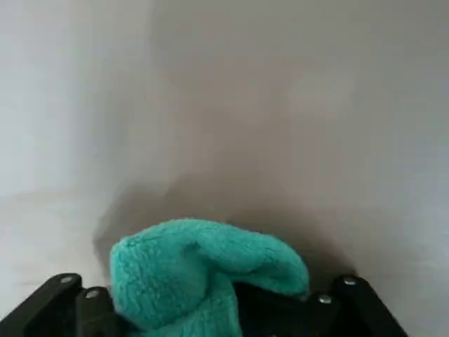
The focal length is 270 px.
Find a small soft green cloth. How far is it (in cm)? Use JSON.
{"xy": [175, 270], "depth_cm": 10.5}
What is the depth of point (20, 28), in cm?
11.0
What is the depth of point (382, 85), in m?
0.100
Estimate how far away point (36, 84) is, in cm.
11.8
